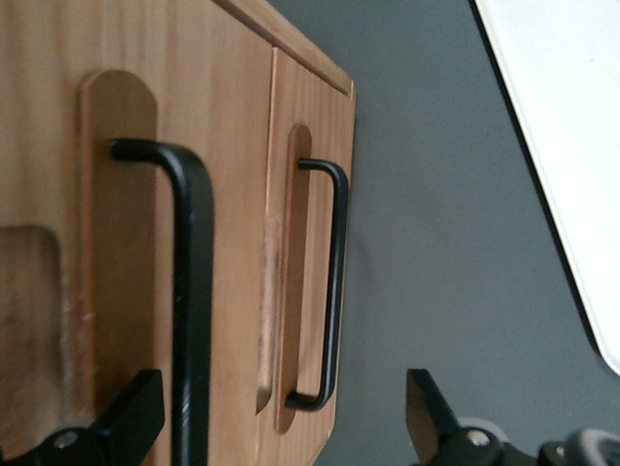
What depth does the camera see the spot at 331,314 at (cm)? 28.6 centimetres
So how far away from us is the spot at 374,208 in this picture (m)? 0.394 metres
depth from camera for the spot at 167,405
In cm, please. 15.1 centimetres
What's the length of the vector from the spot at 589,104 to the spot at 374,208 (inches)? 7.4 inches
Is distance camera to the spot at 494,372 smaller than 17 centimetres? no
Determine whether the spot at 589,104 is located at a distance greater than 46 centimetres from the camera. no
